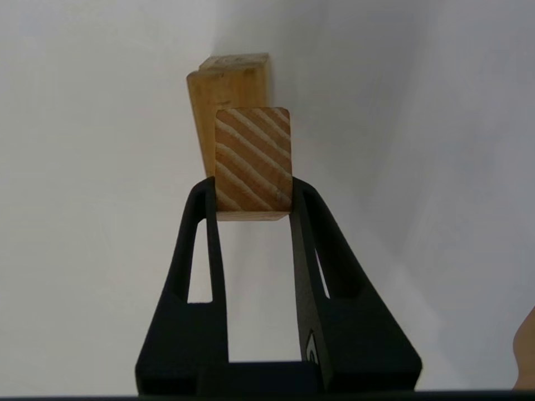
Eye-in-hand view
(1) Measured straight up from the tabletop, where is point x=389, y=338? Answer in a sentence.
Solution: Its height is 137 mm.
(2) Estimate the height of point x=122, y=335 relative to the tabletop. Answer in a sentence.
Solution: Its height is 0 mm.
